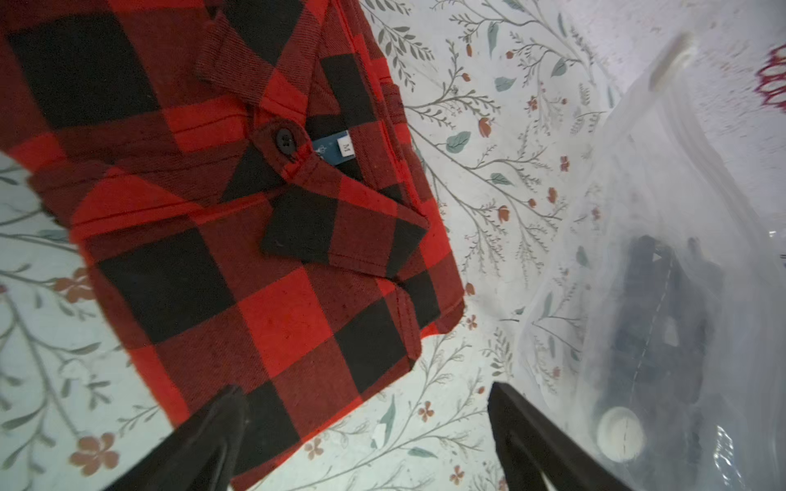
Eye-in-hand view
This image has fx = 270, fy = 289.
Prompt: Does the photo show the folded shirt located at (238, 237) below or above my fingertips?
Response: The folded shirt located at (238, 237) appears above the fingertips in the photo.

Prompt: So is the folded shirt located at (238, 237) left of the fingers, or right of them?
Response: Pretty sure it's left.

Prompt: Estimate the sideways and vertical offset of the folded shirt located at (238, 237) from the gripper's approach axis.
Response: Move 0.068m left and 0.028m up.

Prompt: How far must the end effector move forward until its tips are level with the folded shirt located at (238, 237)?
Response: Approx. 0.062m.

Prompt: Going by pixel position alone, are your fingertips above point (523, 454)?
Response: Yes.

